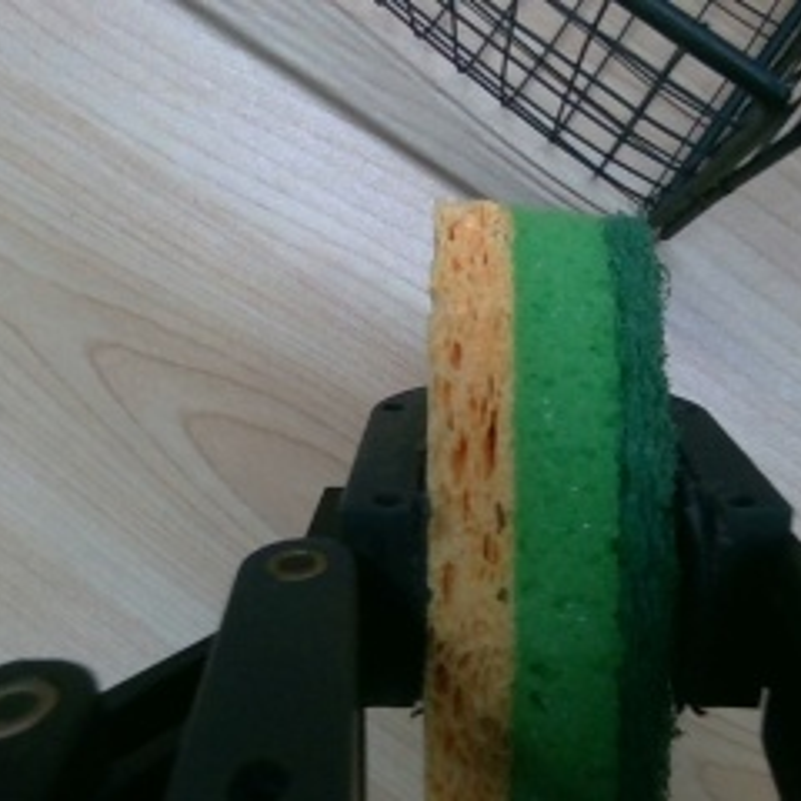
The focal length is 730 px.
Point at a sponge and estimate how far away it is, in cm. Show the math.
Location: (549, 462)
Edges: (431, 501), (668, 504)
Apparent span = √((668 − 431)² + (504 − 501)²) = 237 px
Physical span ≈ 2.5 cm
Distance = focal length × physical span ÷ apparent span = 730 × 2.5 ÷ 237 = 7.7 cm
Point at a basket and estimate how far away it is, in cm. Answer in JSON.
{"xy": [679, 91], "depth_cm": 17.0}
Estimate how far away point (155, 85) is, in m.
0.172
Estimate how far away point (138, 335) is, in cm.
17.4
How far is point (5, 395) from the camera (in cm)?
17.4
